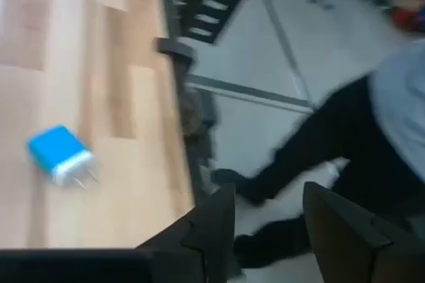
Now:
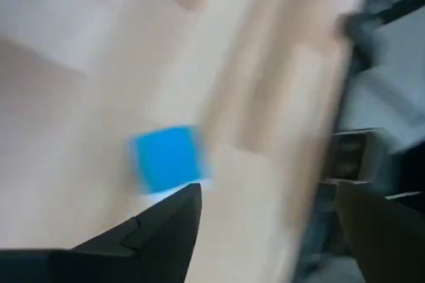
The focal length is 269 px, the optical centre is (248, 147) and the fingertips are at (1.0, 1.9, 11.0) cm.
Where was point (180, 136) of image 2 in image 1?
[62, 130]
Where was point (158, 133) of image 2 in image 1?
[47, 133]
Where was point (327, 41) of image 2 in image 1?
[152, 56]
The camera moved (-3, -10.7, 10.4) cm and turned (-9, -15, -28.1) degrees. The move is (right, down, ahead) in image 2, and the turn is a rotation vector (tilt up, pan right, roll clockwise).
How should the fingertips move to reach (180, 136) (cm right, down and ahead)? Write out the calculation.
Same point in image 1: (62, 130)
Lens distortion: small
Corrected for the turn = (62, 130) rotated by (9, 15, 28.1) degrees = (180, 29)
Shift in y = 29 - 136 = -107 px
Pixels from centre = 29 - 147 = -118 px
Depth = (focal length * move down - pixels from centre * move ahead) / shift = (269 * (-10.7) - (-118) * 10.4) / (-107) = (-2878.3 - (-1227.2)) / (-107) = -1651.1 / (-107) = 15.4 cm
Right of the camera = (x - centre x) * depth / focal length = (180 - 248) * 15.4 / 269 = -3.9 cm
Down from the camera = (y - centre y) * depth / focal length = (136 - 147) * 15.4 / 269 = -0.6 cm
From the fingertips = (right, down, depth) - fingertips = (-3.9, -0.6, 15.4) - (1.0, 1.9, 11.0) = (-4.9, -2.5, 4.4) cm
Would closing now pinch that exact spot? no
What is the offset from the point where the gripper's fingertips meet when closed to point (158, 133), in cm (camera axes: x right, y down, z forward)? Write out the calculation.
Same point in image 1: (47, 133)
Lens distortion: small
Corrected for the turn = (47, 133) rotated by (9, 15, 28.1) degrees = (168, 27)
Shift in y = 27 - 133 = -106 px
Pixels from centre = 27 - 147 = -120 px
Depth = (focal length * move down - pixels from centre * move ahead) / shift = (269 * (-10.7) - (-120) * 10.4) / (-106) = (-2878.3 - (-1248)) / (-106) = -1630.3 / (-106) = 15.4 cm
Right of the camera = (x - centre x) * depth / focal length = (158 - 248) * 15.4 / 269 = -5.2 cm
Down from the camera = (y - centre y) * depth / focal length = (133 - 147) * 15.4 / 269 = -0.8 cm
From the fingertips = (right, down, depth) - fingertips = (-5.2, -0.8, 15.4) - (1.0, 1.9, 11.0) = (-6.2, -2.7, 4.4) cm
Would closing now pinch that exact spot? no
